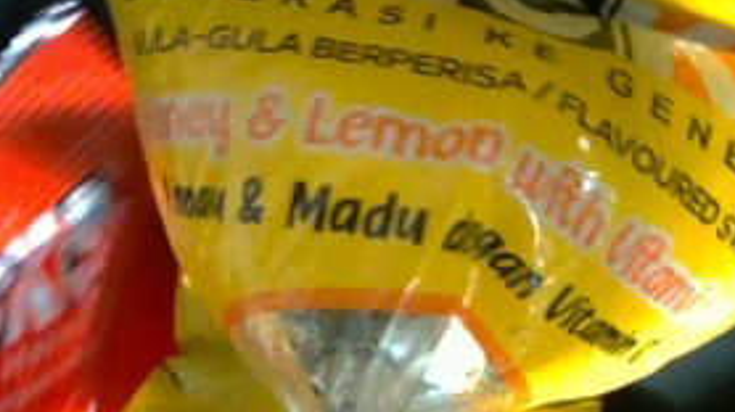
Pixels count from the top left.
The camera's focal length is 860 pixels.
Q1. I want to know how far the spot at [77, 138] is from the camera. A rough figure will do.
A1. Approximately 15 cm.

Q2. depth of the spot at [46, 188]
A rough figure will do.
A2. Approximately 15 cm.

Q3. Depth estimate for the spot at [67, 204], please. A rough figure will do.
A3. Approximately 15 cm.

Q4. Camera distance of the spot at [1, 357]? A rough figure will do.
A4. Approximately 16 cm.

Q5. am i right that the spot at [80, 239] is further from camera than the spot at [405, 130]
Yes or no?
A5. Yes.

